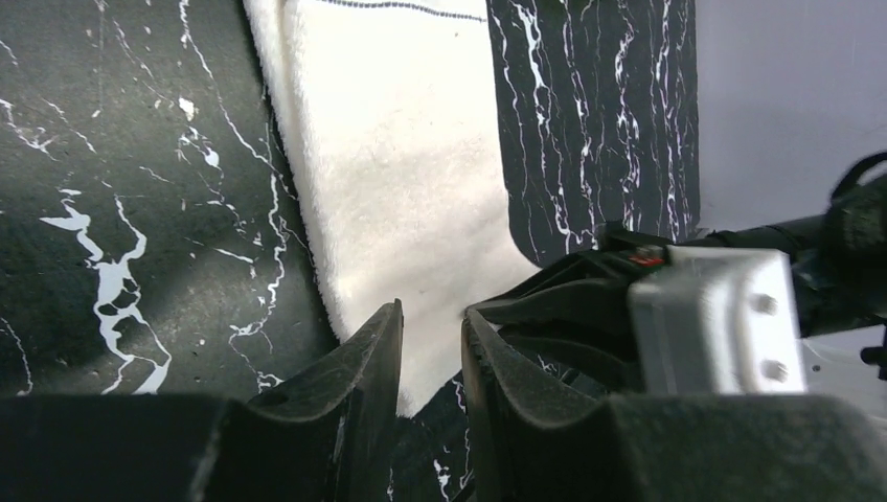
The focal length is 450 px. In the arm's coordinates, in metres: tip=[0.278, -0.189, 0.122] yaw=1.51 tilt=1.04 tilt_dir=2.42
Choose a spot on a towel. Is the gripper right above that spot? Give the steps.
Towel: at (377, 67)
Spot straight below the gripper: (275, 274)
Gap right in the picture ≈ 0.054 m
Gap up in the picture ≈ 0.105 m
Picture right, in the arm's axes = (cos(yaw), sin(yaw)) = (cos(1.51), sin(1.51)) = (0.061, 0.998)
Picture up, in the arm's axes = (-sin(yaw), cos(yaw)) = (-0.998, 0.061)
Move = gap right × picture right + gap up × picture up = 0.054 × (0.061, 0.998) + 0.105 × (-0.998, 0.061) = (-0.101, 0.060) m
New position = tip + move = (0.278, -0.189) + (-0.101, 0.060) = (0.177, -0.129) m
Distance to move = √((-0.101)² + 0.060²) = 0.117 m
Lined up (within 0.02 m)? 0.117 ≥ 0.02, so no
